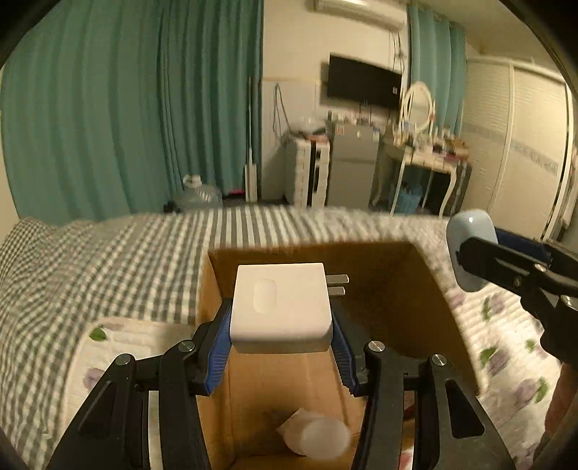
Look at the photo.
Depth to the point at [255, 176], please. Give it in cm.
203.4

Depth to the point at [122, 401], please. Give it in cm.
4.2

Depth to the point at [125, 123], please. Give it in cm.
103.6

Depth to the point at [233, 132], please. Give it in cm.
180.2

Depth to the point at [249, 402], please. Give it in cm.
18.7

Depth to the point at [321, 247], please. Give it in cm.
20.6

